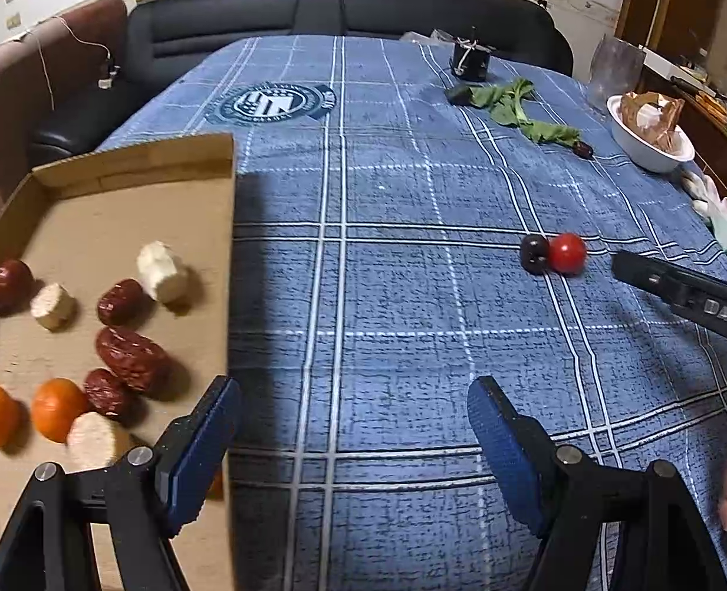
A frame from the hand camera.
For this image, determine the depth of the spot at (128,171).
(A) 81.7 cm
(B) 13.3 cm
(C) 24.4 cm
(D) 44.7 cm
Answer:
C
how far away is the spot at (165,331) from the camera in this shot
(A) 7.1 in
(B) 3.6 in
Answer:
A
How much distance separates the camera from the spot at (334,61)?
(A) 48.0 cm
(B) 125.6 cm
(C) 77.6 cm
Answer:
A
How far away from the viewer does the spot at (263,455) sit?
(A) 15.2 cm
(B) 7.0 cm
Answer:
A
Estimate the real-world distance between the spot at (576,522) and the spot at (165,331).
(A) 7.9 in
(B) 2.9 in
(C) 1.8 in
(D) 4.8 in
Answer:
A
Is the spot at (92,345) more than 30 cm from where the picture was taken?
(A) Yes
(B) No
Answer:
B
